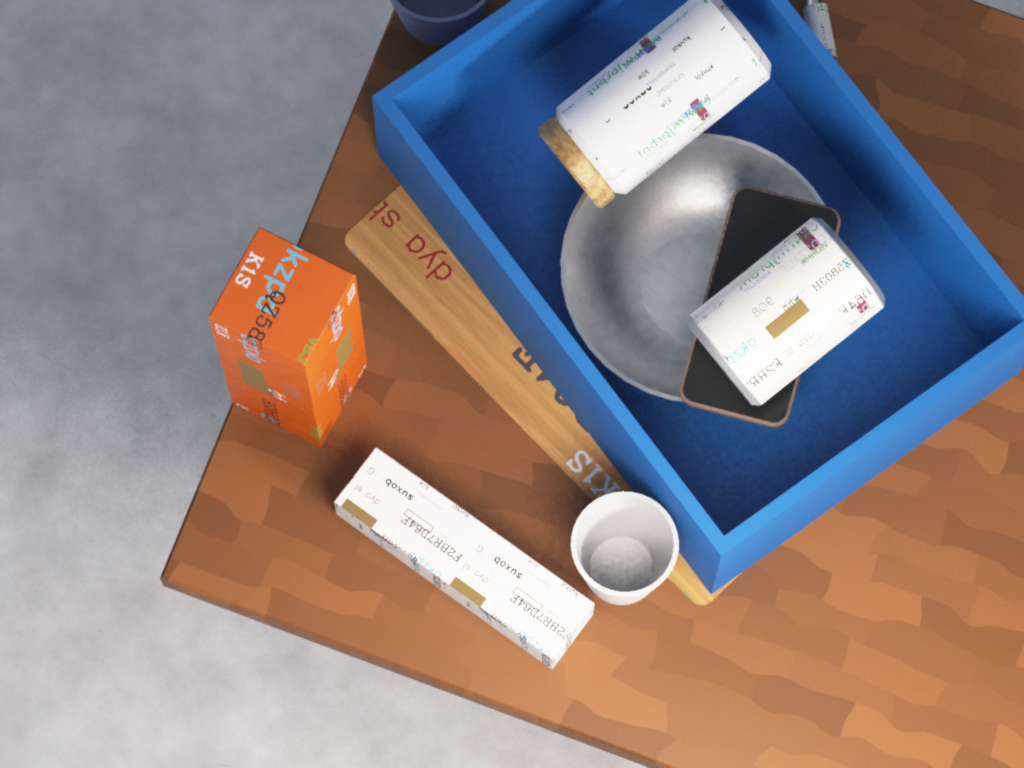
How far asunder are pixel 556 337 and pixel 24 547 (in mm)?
862

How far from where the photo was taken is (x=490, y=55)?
2.49 metres

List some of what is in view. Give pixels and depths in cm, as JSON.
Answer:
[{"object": "can", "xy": [786, 311], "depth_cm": 237.2}]

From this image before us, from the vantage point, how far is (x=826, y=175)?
2.55 meters

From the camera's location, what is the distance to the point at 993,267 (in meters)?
2.41

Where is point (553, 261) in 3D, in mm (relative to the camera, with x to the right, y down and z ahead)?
(28, -83, 2530)

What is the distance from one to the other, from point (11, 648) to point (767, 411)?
901mm

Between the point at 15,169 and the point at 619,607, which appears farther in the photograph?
the point at 15,169

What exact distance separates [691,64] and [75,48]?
0.96 metres

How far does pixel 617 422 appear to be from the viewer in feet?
7.83

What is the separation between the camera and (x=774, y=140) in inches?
100.51

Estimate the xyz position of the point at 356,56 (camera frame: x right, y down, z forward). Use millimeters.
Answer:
(-135, -284, 3233)

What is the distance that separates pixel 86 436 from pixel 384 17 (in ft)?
1.48

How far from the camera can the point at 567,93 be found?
256.1 centimetres

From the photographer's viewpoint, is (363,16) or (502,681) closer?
(502,681)

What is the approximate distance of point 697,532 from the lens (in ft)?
7.81

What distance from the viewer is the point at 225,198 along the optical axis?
3.20 metres
